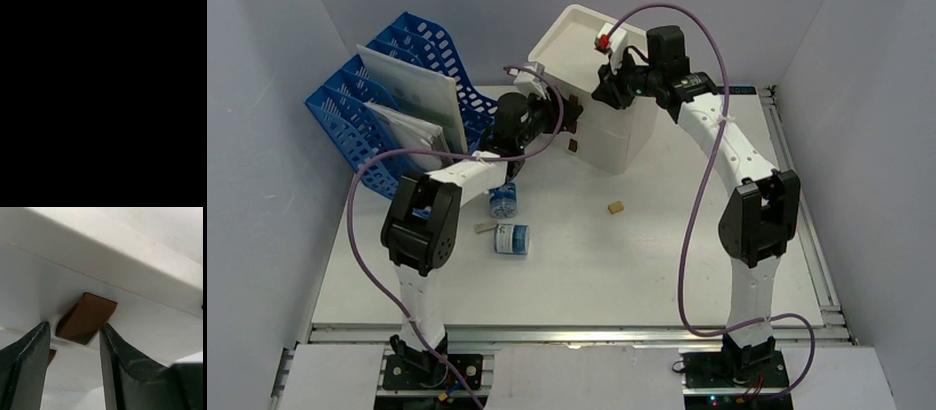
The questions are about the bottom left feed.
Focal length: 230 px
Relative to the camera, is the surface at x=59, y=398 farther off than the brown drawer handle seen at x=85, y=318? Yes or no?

Yes

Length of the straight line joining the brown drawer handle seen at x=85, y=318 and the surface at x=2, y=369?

63 mm

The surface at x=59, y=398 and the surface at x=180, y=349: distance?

186 mm

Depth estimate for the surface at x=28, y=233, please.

84 mm

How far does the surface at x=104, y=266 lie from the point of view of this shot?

100 mm

